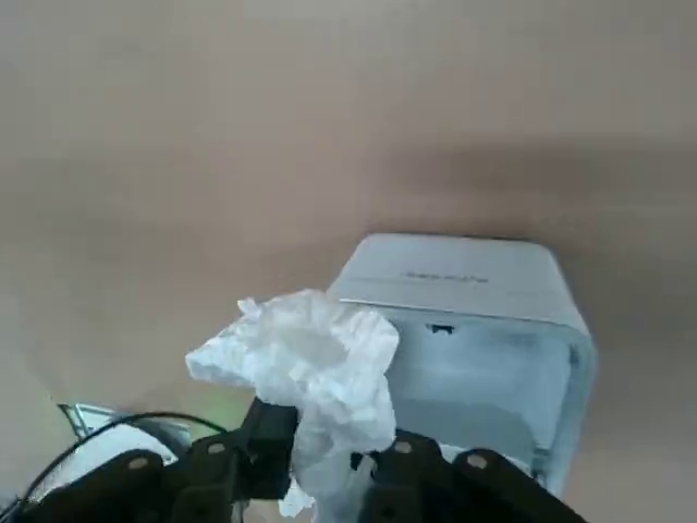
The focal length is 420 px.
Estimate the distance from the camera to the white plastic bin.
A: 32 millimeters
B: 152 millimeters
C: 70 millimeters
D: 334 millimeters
D

